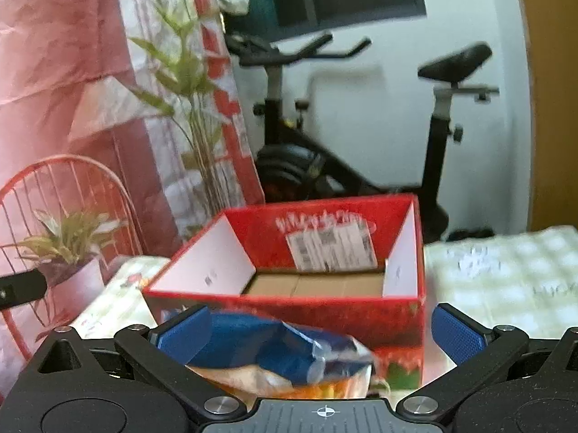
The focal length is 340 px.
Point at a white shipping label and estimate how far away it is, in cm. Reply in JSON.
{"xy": [343, 246], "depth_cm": 50.8}
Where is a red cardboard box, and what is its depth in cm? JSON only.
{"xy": [258, 260], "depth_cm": 55.8}
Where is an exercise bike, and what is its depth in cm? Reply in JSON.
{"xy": [296, 168], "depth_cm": 119.8}
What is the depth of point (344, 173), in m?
1.17
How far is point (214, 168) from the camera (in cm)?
98.8
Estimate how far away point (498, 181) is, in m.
1.22
